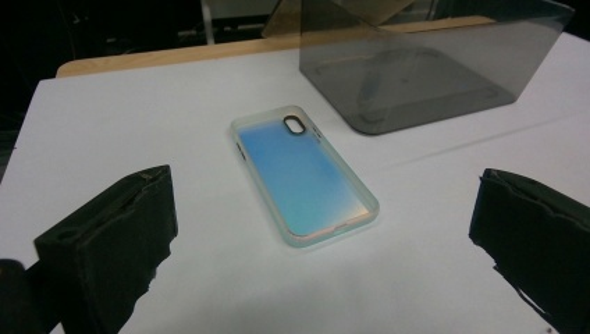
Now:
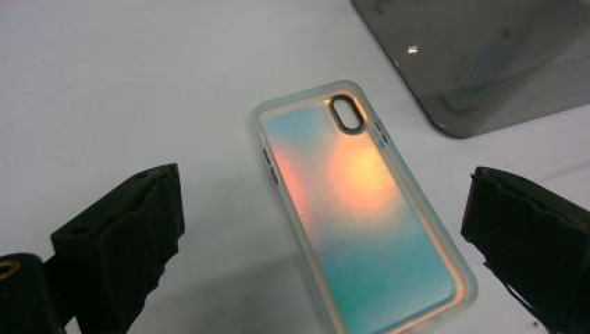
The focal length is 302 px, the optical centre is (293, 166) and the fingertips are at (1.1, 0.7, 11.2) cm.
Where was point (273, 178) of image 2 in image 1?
[243, 158]
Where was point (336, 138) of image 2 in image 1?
[286, 137]
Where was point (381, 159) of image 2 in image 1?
[318, 148]
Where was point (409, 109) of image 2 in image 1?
[338, 122]
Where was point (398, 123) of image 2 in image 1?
[330, 129]
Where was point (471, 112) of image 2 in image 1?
[379, 121]
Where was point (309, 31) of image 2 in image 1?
[270, 84]
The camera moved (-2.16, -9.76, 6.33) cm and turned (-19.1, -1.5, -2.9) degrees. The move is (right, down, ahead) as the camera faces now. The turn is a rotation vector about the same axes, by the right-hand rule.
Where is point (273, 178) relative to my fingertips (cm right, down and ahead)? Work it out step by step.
Same point in image 1: (243, 158)
Lens distortion: small
With the camera's turn undone = (243, 158) rotated by (19.1, 1.5, 2.9) degrees = (251, 50)
Disparity in y = 50 - 178 = -128 px
Pixels from centre = 50 - 166 = -116 px
Depth = (focal length * move down - pixels from centre * move ahead) / disparity = (302 * (-9.76) - (-116) * 6.33) / (-128) = (-2947.52 - (-734.28)) / (-128) = -2213.24 / (-128) = 17.3 cm
Right of the camera = (x - centre x) * depth / focal length = (273 - 293) * 17.3 / 302 = -1.1 cm
Down from the camera = (y - centre y) * depth / focal length = (178 - 166) * 17.3 / 302 = 0.7 cm
Offset = (right, down, depth) - fingertips = (-1.1, 0.7, 17.3) - (1.1, 0.7, 11.2) = (-2.2, 0.0, 6.1) cm
Between the fingers? no
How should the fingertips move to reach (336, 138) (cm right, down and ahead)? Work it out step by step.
Same point in image 1: (286, 137)
Lens distortion: small
With the camera's turn undone = (286, 137) rotated by (19.1, 1.5, 2.9) degrees = (298, 28)
Disparity in y = 28 - 138 = -110 px
Pixels from centre = 28 - 166 = -138 px
Depth = (focal length * move down - pixels from centre * move ahead) / disparity = (302 * (-9.76) - (-138) * 6.33) / (-110) = (-2947.52 - (-873.54)) / (-110) = -2073.98 / (-110) = 18.9 cm
Right of the camera = (x - centre x) * depth / focal length = (336 - 293) * 18.9 / 302 = 2.7 cm
Down from the camera = (y - centre y) * depth / focal length = (138 - 166) * 18.9 / 302 = -1.8 cm
Offset = (right, down, depth) - fingertips = (2.7, -1.8, 18.9) - (1.1, 0.7, 11.2) = (1.6, -2.5, 7.7) cm
Between the fingers? no
